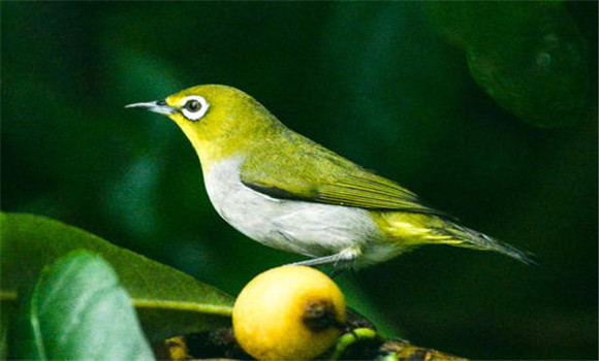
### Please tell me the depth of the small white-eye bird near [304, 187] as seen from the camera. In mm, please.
317 mm

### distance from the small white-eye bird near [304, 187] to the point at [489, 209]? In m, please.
0.068 m

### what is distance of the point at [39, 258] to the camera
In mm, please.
322 mm

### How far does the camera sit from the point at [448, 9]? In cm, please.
34.4 cm

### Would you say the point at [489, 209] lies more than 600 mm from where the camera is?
no

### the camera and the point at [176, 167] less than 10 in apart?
no

